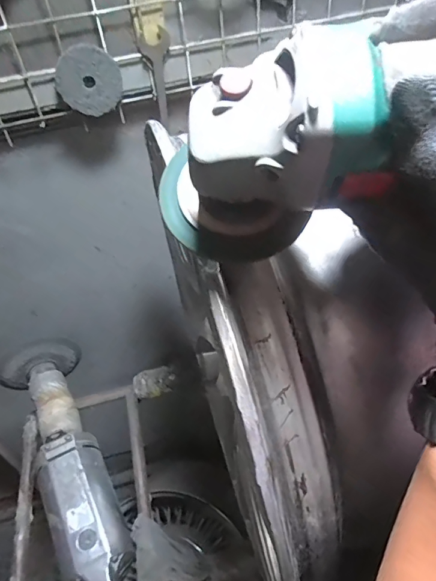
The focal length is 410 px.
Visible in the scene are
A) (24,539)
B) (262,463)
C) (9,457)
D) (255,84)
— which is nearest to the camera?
(255,84)

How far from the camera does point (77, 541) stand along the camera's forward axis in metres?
0.525

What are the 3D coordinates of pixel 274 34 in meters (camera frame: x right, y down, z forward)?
(0.081, -0.367, 0.591)

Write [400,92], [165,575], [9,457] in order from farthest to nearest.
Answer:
[9,457]
[165,575]
[400,92]

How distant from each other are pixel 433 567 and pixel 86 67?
2.038 ft

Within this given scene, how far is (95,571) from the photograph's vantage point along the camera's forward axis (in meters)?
0.509

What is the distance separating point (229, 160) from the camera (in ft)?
0.653

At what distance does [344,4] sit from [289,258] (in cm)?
50.2

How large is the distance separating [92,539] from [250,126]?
0.556 meters

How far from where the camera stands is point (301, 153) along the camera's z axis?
18.2cm

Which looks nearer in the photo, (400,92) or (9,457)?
(400,92)

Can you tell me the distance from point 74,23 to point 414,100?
0.523 metres

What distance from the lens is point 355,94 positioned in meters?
0.176

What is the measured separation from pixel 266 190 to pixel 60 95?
1.561ft

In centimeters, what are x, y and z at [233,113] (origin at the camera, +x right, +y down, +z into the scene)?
(0.8, -8.6, 20.0)

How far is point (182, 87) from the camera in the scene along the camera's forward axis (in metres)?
0.607

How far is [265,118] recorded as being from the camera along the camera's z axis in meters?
0.191

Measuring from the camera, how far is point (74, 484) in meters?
0.570

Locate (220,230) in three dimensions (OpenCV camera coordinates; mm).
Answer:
(1, -37, 256)

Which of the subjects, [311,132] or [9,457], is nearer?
[311,132]

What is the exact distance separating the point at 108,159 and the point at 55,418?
0.430 meters

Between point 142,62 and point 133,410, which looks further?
point 133,410

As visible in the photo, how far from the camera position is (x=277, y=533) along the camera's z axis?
24.9cm
